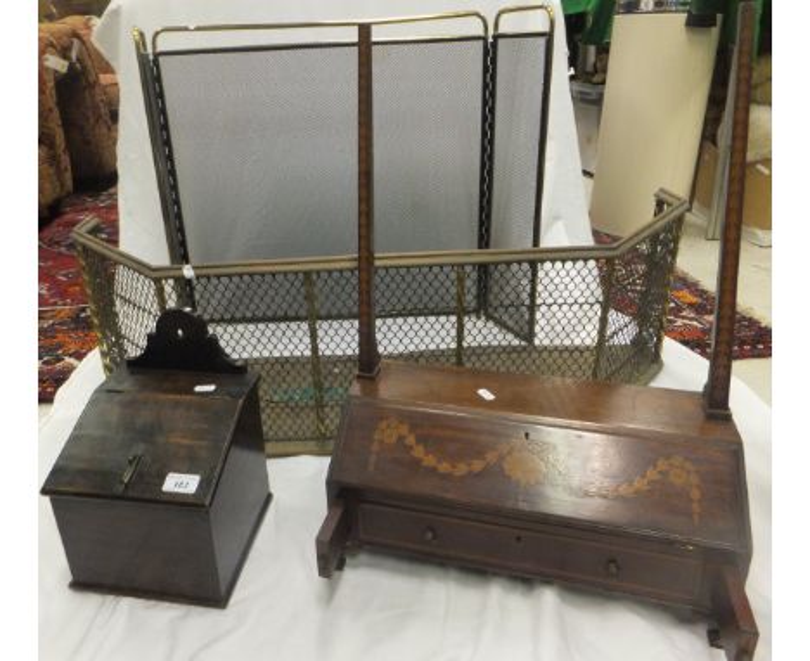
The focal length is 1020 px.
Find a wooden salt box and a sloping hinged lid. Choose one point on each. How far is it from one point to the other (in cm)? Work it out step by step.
Wooden salt box: at (163, 473), depth ≈ 123.4 cm
Sloping hinged lid: at (547, 452), depth ≈ 123.3 cm
Difference in the image plane ≈ 46.5 cm
Depth difference = 123.4 − 123.3 = 0.1 cm
Straight-line distance = √(difference in the image plane² + depth difference²) = √(46.5² + 0.1²) = 46.5 cm
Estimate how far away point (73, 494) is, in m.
1.230
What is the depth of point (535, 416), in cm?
126.5
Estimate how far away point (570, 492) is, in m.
1.209
